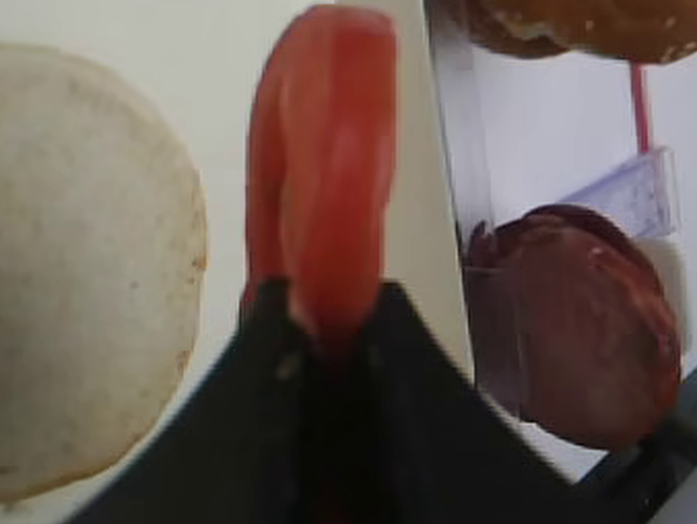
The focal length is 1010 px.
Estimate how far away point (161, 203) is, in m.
0.216
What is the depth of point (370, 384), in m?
0.093
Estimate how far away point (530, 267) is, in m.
0.286
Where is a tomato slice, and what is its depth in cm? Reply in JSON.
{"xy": [326, 97], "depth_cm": 10.7}
